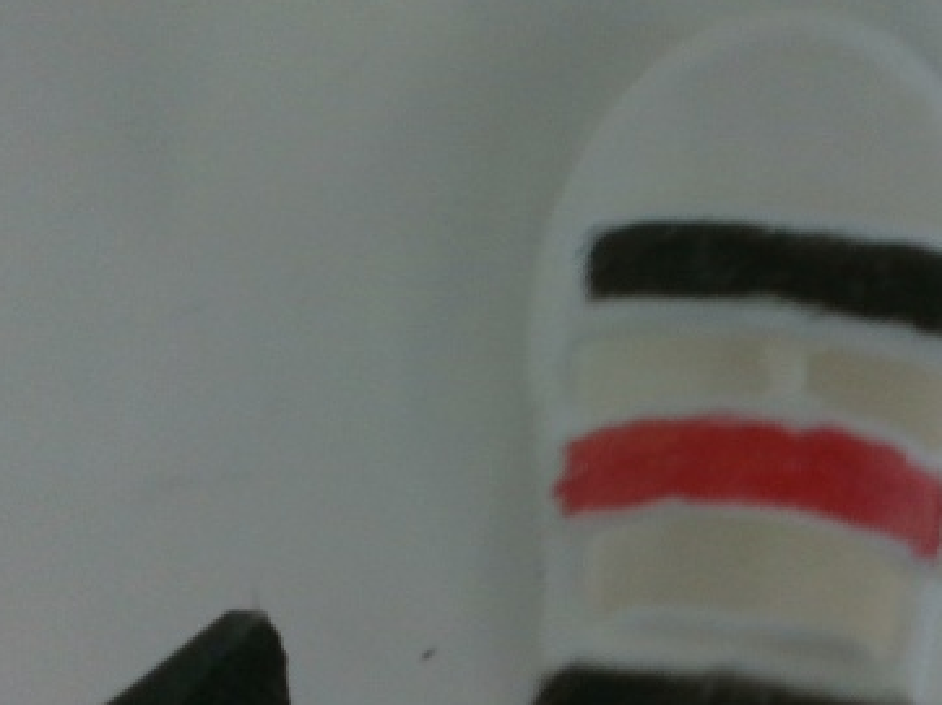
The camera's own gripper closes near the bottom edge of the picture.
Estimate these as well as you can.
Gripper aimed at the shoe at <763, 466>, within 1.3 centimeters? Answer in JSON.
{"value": false}

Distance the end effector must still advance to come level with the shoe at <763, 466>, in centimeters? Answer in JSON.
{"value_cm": 1.2}

